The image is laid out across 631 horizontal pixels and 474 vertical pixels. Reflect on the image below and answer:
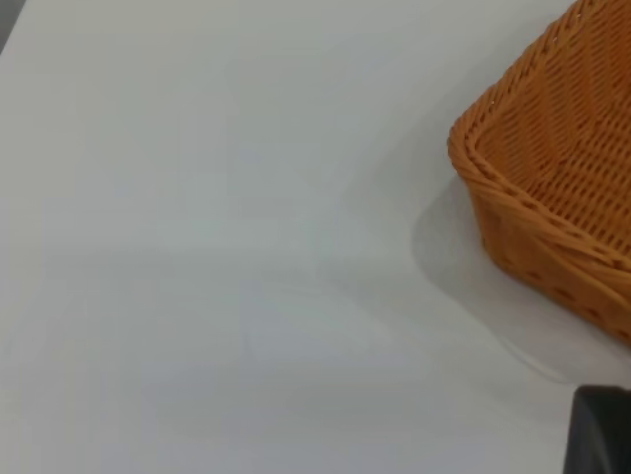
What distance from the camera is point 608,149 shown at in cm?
54.5

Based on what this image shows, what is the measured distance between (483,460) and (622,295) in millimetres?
122

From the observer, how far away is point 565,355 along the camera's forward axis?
475 mm

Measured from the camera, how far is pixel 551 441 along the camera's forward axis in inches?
17.59

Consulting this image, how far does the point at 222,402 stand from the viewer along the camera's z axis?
1.533 ft

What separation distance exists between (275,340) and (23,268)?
6.84 inches

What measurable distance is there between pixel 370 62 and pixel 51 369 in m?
0.32

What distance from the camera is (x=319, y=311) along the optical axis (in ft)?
1.62

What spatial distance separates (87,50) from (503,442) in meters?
0.41

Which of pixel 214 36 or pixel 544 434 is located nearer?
pixel 544 434

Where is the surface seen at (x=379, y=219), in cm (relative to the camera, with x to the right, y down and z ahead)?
(4.3, -1.2, 53.1)

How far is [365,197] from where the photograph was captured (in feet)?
1.77

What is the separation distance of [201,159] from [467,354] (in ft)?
0.76

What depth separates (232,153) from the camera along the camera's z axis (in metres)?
0.56

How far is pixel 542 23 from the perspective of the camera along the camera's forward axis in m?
0.62

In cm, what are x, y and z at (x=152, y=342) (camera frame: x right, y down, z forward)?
(-10.1, 6.6, 48.8)

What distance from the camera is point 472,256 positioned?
20.16 inches

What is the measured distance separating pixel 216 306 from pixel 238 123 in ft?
0.48

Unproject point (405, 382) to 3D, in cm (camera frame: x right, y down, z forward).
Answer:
(5.4, 8.8, 46.9)
